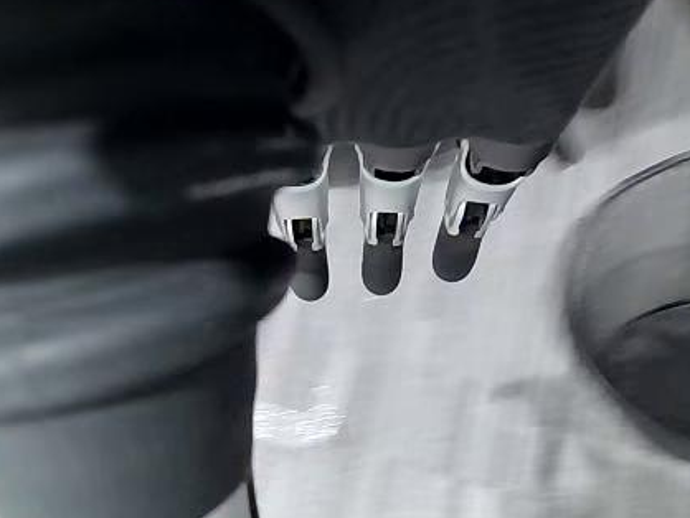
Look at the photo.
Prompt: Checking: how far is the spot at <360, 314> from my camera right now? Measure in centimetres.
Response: 73.6

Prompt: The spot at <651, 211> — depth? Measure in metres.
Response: 0.398

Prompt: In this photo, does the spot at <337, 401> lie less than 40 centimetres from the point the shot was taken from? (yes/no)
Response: No

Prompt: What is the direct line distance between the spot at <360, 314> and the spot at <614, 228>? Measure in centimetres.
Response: 39.5

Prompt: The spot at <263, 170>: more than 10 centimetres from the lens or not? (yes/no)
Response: No

